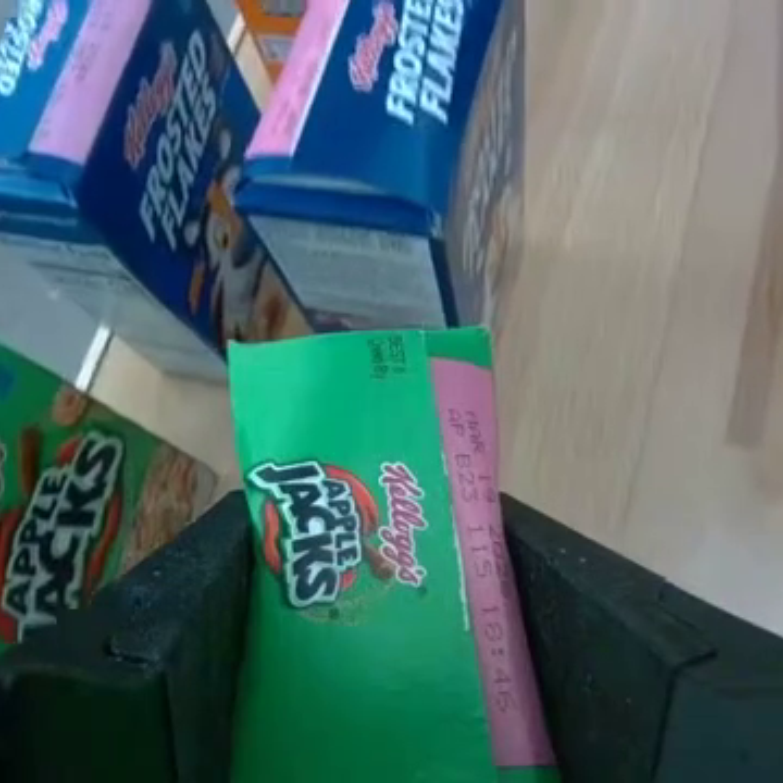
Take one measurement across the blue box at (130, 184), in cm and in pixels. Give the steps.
Physical span ≈ 7.8 cm
Endpoints: (53, 281), (232, 56)
Span in pixels = √((232 − 53)² + (281 − 56)²) = 288 px
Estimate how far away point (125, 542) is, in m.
0.197
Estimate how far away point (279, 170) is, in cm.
13.0
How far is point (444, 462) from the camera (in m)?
0.091
